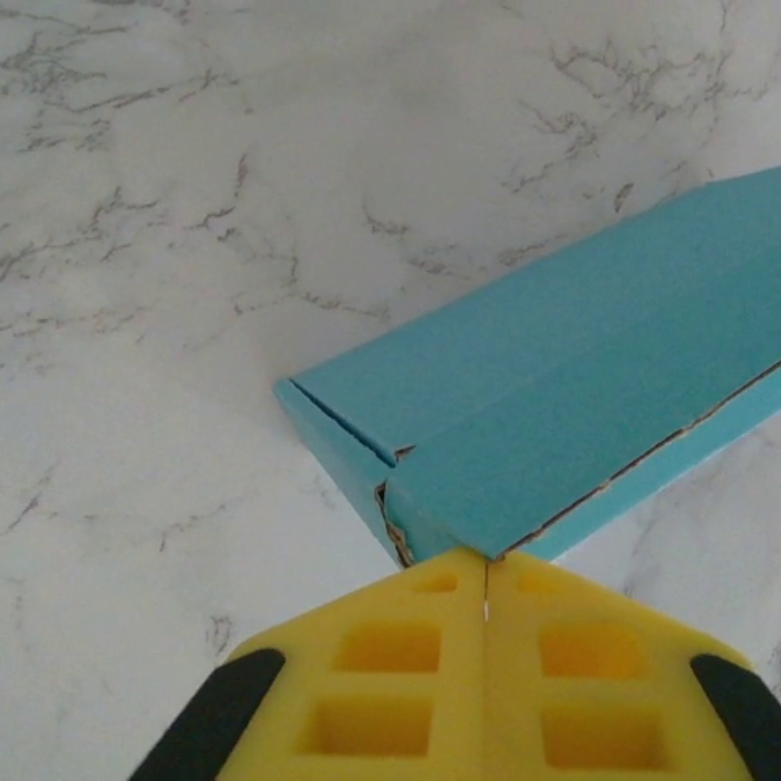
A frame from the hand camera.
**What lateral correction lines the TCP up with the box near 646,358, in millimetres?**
Right 31 mm

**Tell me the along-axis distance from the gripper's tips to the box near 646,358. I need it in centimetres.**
Roughly 4.5 cm

